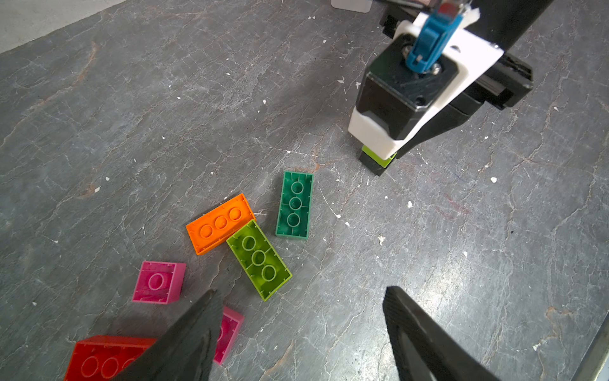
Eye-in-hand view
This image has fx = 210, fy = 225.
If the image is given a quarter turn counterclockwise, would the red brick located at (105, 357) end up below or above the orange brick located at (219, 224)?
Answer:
below
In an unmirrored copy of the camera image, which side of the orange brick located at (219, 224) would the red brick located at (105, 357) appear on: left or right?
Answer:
left
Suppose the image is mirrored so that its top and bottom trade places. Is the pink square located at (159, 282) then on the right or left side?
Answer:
left
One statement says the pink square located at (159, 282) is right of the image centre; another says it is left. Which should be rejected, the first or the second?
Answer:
the first
